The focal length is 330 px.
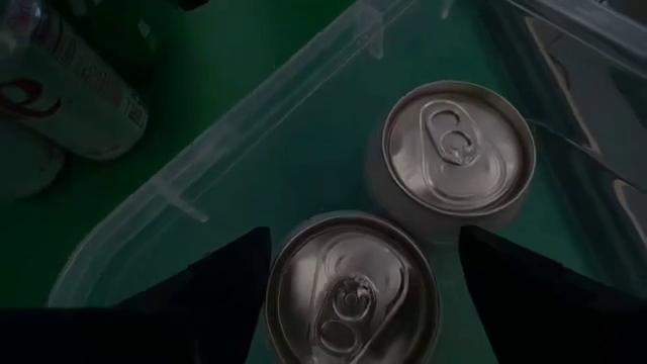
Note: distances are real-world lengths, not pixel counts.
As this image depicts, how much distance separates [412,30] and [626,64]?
7.10 inches

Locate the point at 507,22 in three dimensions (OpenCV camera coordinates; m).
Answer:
(0.164, -0.143, 0.292)

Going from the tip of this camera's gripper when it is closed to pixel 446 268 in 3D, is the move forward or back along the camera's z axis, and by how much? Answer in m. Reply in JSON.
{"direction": "forward", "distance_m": 0.116}

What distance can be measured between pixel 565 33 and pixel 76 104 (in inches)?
15.01

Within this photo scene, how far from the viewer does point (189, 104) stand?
27.9 cm

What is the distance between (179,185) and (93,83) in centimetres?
8.9

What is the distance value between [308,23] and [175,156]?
0.554ft

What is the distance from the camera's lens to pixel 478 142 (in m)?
0.121

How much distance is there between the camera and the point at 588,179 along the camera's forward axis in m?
0.242

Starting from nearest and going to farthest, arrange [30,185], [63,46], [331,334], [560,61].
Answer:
1. [331,334]
2. [63,46]
3. [30,185]
4. [560,61]

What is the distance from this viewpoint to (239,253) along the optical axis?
0.083 m

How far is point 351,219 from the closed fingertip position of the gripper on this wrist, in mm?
8

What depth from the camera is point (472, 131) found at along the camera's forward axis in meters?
0.122

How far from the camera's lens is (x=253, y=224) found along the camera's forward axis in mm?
242

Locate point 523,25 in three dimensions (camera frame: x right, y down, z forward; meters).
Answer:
(0.177, -0.140, 0.291)

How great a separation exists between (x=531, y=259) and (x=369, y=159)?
0.067m

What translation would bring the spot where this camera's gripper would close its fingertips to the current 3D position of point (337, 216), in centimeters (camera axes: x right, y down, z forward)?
(-0.6, -0.7, 0.6)

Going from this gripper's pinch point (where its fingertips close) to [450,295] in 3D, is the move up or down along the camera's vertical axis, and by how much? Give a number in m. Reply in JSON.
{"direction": "down", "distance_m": 0.057}

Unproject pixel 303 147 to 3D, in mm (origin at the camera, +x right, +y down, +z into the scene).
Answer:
(-16, -28, 261)

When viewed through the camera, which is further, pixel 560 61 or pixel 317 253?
pixel 560 61

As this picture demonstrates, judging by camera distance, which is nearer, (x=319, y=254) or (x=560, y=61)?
(x=319, y=254)

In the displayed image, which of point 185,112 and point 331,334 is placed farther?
point 185,112

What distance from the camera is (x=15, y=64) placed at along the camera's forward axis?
0.158 metres

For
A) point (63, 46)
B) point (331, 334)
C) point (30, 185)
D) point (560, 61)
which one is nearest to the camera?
point (331, 334)

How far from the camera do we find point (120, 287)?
0.230 meters

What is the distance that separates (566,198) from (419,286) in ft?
0.645

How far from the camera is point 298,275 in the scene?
0.111 meters
